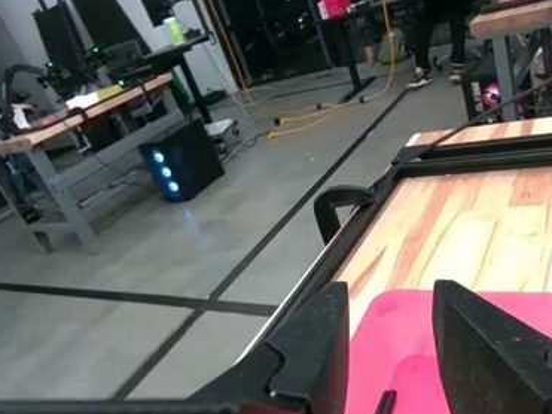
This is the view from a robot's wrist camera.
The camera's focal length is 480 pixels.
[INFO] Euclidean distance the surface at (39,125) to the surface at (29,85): 0.33 metres
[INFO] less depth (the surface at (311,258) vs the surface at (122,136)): the surface at (311,258)
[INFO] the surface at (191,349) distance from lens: 2.09 metres
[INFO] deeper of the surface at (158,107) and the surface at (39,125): the surface at (158,107)
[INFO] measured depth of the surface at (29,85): 3.49 metres
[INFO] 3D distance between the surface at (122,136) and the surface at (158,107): 0.47 metres
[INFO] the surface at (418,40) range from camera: 4.06 metres
